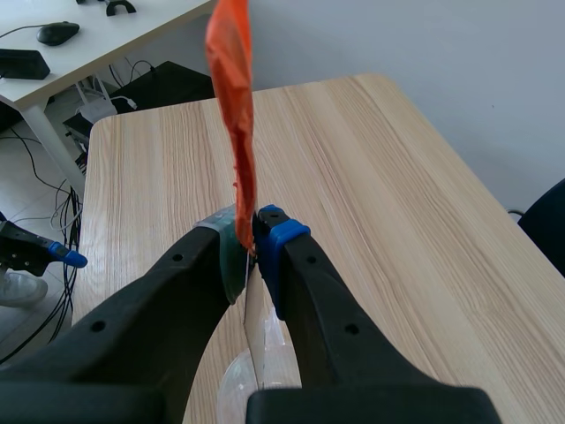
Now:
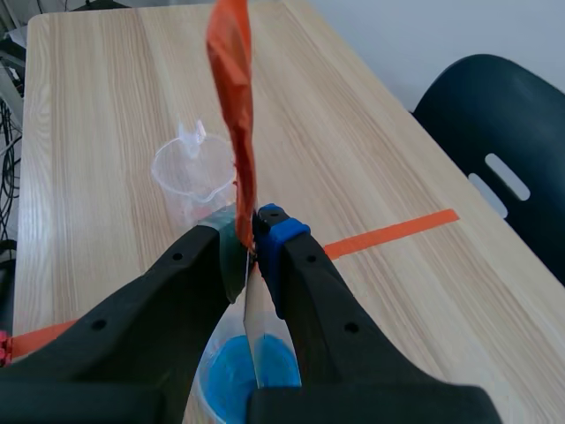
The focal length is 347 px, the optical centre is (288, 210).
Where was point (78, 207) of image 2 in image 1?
hidden
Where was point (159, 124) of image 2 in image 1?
hidden
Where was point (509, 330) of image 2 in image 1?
out of view
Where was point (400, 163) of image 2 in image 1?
[529, 327]
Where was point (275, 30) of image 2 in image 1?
[351, 118]
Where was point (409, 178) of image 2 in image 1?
[545, 355]
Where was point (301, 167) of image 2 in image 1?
[397, 336]
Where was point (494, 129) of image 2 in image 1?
out of view
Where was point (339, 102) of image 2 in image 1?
[437, 225]
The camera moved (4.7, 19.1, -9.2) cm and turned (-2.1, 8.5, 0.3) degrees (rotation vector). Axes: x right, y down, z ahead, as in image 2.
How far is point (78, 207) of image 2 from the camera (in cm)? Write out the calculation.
Match in image 1: hidden, so can't triangulate
Depth by eye ≈ 42.7 cm
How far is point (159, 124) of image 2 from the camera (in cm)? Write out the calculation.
Match in image 1: hidden, so can't triangulate
Depth by eye ≈ 53.0 cm
